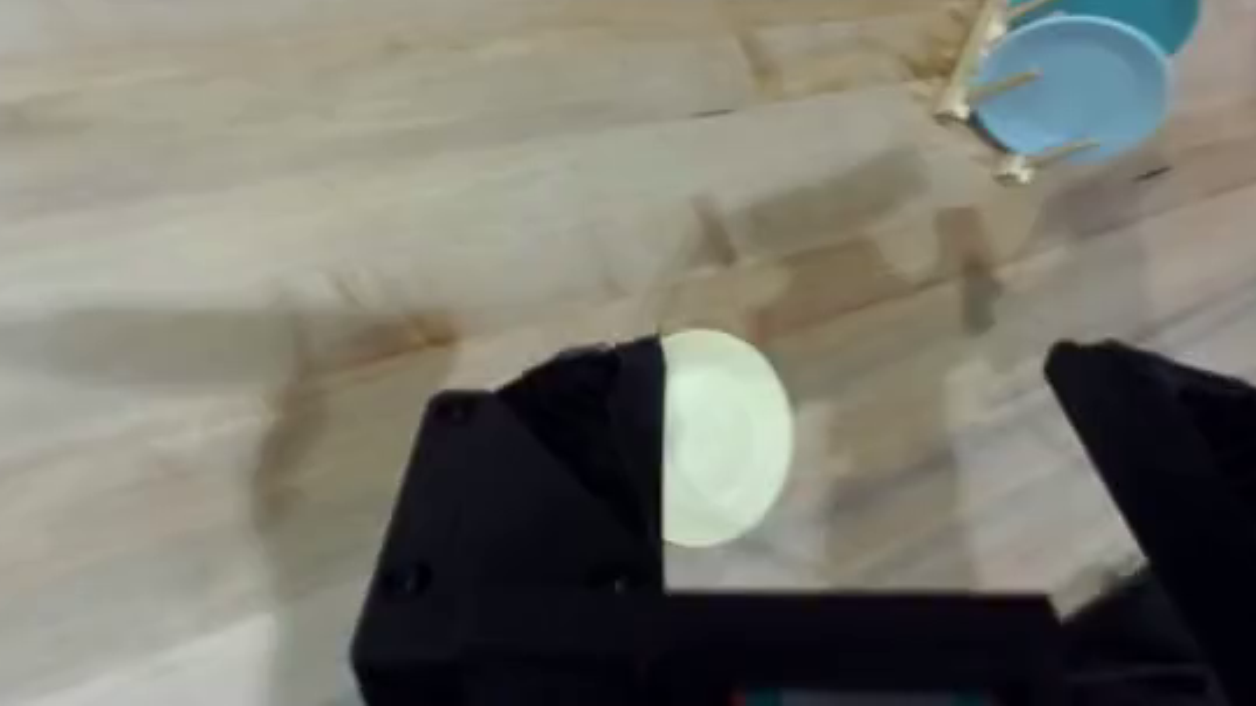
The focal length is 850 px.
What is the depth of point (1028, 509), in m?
0.57
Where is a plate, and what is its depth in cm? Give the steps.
Position in the image: (725, 434)
Edges: (726, 333), (729, 541)
Size in the image = sqrt((729 - 726)^2 + (541 - 333)^2) = 208 px
Real size ≈ 11.3 cm
Distance from the camera = focal length * real size / size in the image = 850 * 11.3 / 208 = 46.2 cm
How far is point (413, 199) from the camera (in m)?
0.41
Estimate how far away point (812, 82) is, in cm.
53.0
